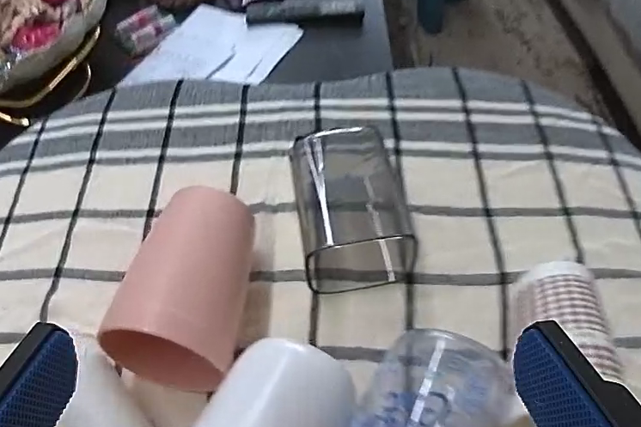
How wide is the pink cup, so I know how far to open the claw (inches)? Answer in JSON.

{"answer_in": 2.6}

Can you estimate how long the pink cup is (inches)? Answer in JSON.

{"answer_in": 4.7}

